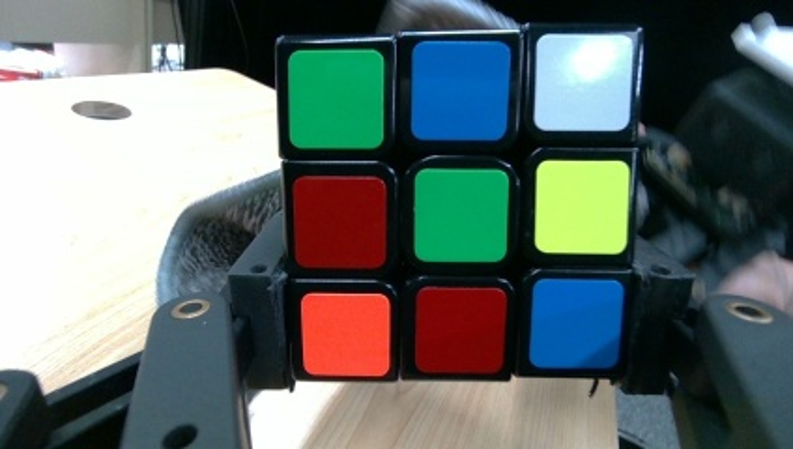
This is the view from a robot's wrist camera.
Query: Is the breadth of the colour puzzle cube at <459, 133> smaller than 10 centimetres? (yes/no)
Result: yes
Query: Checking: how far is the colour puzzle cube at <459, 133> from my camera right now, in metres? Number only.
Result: 0.071
